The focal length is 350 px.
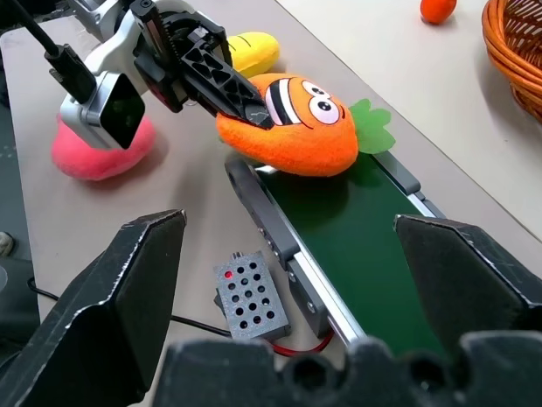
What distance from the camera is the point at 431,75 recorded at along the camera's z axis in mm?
419

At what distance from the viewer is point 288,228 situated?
239 millimetres

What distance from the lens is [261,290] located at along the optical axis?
0.840 feet

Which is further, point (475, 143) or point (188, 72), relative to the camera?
point (475, 143)

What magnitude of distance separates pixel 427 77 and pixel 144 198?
35.7 centimetres

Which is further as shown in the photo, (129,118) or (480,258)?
(129,118)

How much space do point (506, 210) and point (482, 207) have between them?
0.067 feet

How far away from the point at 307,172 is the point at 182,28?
0.132 metres

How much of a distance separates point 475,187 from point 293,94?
0.677ft

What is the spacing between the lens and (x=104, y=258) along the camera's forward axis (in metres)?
0.065

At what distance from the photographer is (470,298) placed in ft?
0.231

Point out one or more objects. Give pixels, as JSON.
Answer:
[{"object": "beige worktop", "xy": [191, 226]}]

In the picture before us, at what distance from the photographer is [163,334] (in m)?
0.078

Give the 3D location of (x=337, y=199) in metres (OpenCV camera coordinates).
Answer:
(0.048, -0.003, 0.255)

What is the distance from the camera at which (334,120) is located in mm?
234

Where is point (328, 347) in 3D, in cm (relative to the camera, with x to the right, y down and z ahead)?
(4.1, 10.4, 24.9)

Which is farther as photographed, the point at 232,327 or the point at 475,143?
the point at 475,143

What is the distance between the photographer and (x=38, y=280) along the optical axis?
0.295m
